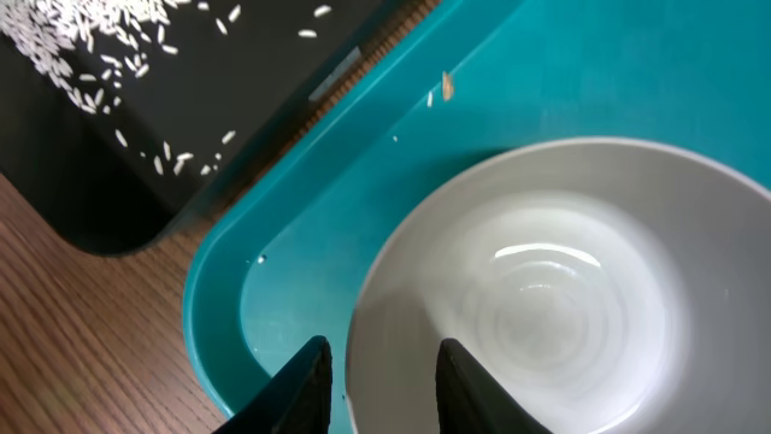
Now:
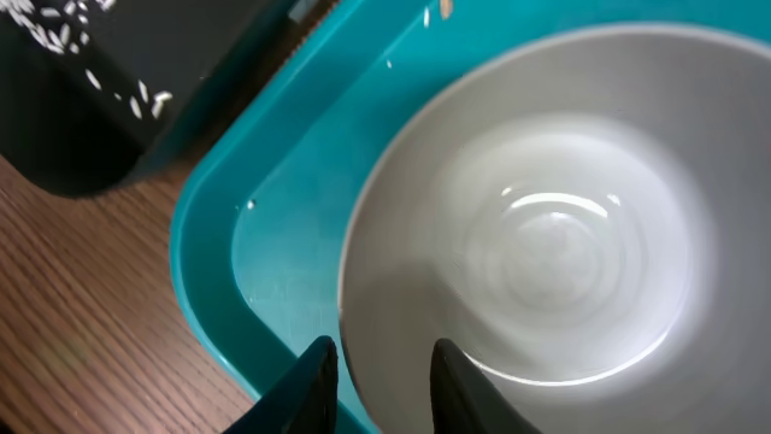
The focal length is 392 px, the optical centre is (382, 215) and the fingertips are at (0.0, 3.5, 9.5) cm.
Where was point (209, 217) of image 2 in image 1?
[223, 271]
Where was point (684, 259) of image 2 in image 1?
[657, 327]
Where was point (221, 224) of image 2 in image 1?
[233, 276]
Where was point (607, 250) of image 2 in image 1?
[591, 312]
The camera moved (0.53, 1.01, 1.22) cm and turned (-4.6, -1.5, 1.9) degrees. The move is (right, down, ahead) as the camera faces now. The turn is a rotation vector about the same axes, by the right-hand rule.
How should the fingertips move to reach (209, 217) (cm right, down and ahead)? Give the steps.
In image 1: (223, 271)
Lens distortion: small
Without the rotation = (223, 271) rotated by (4.6, 1.5, -1.9) degrees = (238, 244)
Disparity in x = 238 - 209 = 29 px
Pixels from centre = 238 - 382 = -144 px
Depth = (focal length * move right - pixels from centre * move ahead) / disparity = (392 * 0.53 - (-144) * 1.22) / 29 = (207.76 - (-175.68)) / 29 = 383.44 / 29 = 13.2 cm
Right of the camera = (x - centre x) * depth / focal length = (209 - 382) * 13.2 / 392 = -5.8 cm
Down from the camera = (y - centre y) * depth / focal length = (217 - 215) * 13.2 / 392 = 0.1 cm
From the fingertips = (right, down, depth) - fingertips = (-5.8, 0.1, 13.2) - (0.0, 3.5, 9.5) = (-5.8, -3.4, 3.7) cm
Is that point where the fingertips would close? no
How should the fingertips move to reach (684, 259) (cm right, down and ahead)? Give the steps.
In image 1: (657, 327)
Lens distortion: small
Without the rotation = (657, 327) rotated by (4.6, 1.5, -1.9) degrees = (670, 286)
Disparity in y = 286 - 259 = 27 px
Pixels from centre = 286 - 215 = 71 px
Depth = (focal length * move down - pixels from centre * move ahead) / disparity = (392 * 1.01 - 71 * 1.22) / 27 = (395.92 - 86.62) / 27 = 309.3 / 27 = 11.5 cm
Right of the camera = (x - centre x) * depth / focal length = (684 - 382) * 11.5 / 392 = 8.9 cm
Down from the camera = (y - centre y) * depth / focal length = (259 - 215) * 11.5 / 392 = 1.3 cm
From the fingertips = (right, down, depth) - fingertips = (8.9, 1.3, 11.5) - (0.0, 3.5, 9.5) = (8.9, -2.2, 2.0) cm
Is that point where the fingertips would close? no
